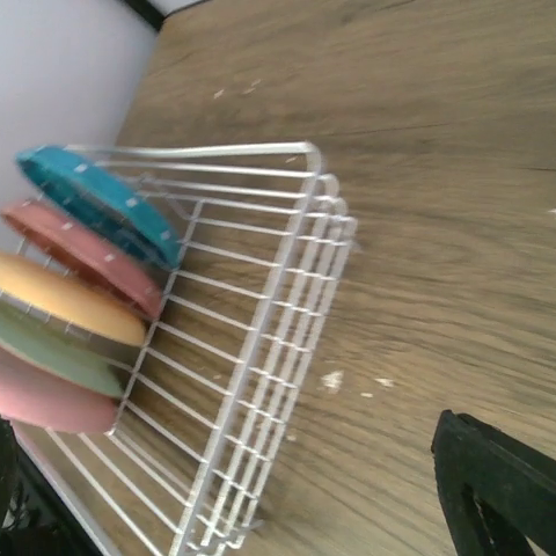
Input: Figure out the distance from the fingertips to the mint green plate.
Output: 33.8 centimeters
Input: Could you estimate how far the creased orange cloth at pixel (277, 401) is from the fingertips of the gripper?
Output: I'd need a view that shows the creased orange cloth, and this one doesn't.
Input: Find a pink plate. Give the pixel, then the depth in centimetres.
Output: (11, 382), 38.3 centimeters
